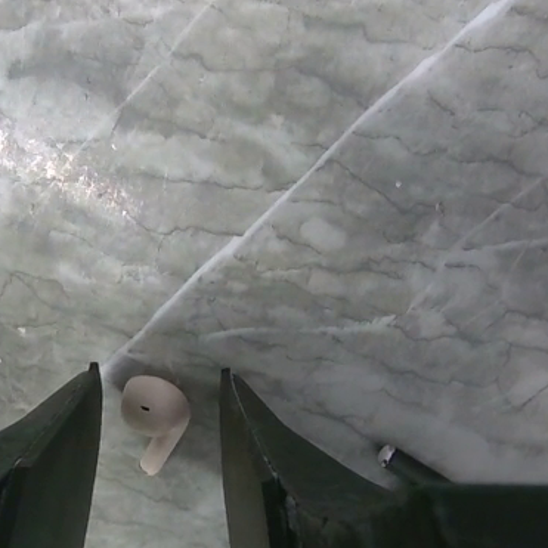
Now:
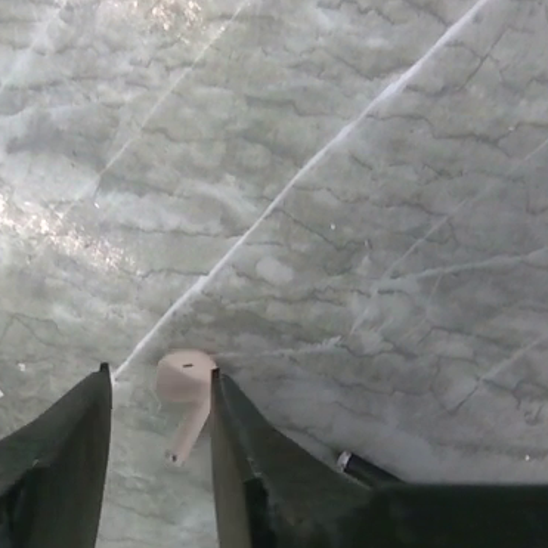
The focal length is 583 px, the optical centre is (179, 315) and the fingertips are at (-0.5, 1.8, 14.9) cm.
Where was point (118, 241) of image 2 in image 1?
[138, 191]
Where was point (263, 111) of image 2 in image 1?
[324, 35]
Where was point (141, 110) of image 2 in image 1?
[172, 29]
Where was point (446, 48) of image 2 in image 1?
out of view
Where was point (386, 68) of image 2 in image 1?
out of view
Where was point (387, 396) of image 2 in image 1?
[443, 386]
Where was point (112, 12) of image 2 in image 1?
out of view
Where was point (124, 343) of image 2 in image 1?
[140, 310]
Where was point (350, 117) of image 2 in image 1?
[434, 47]
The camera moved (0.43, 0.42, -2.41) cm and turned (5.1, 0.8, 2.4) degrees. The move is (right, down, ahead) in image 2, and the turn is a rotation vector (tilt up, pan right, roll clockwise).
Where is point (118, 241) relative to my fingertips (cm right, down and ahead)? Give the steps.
Same point in image 1: (138, 191)
Lens distortion: small
Corrected for the turn = (138, 191) rotated by (-5.1, -0.8, -2.4) degrees = (126, 246)
Disparity in x = 126 − 118 = 8 px, too small to triangulate
Depth by eye ≈ 16.3 cm
Right of the camera = (x − centre x) × depth ÷ focal length = (118 − 179) × 16.3 ÷ 583 = -1.7 cm
Down from the camera = (y − centre y) × depth ÷ focal length = (241 − 315) × 16.3 ÷ 583 = -2.1 cm
Offset = (right, down, depth) − fingertips = (-1.7, -2.1, 16.3) − (-0.5, 1.8, 14.9) = (-1.2, -3.9, 1.4) cm
Would the fingertips close on that exact spot? no
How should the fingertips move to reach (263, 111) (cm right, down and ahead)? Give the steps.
Same point in image 1: (324, 35)
Lens distortion: small
Corrected for the turn = (324, 35) rotated by (-5.1, -0.8, -2.4) degrees = (300, 92)
Disparity in x = 300 − 263 = 37 px
Pixels from centre = 300 − 179 = 121 px
Depth = (focal length × move right − pixels from centre × move ahead) ÷ disparity = (583 × 0.43 − 121 × (-2.41)) ÷ 37 = (250.69 − (-291.61)) ÷ 37 = 542.3 ÷ 37 = 14.7 cm
Right of the camera = (x − centre x) × depth ÷ focal length = (263 − 179) × 14.7 ÷ 583 = 2.1 cm
Down from the camera = (y − centre y) × depth ÷ focal length = (111 − 315) × 14.7 ÷ 583 = -5.1 cm
Offset = (right, down, depth) − fingertips = (2.1, -5.1, 14.7) − (-0.5, 1.8, 14.9) = (2.6, -6.9, -0.2) cm
Would the fingertips close on that exact spot? no
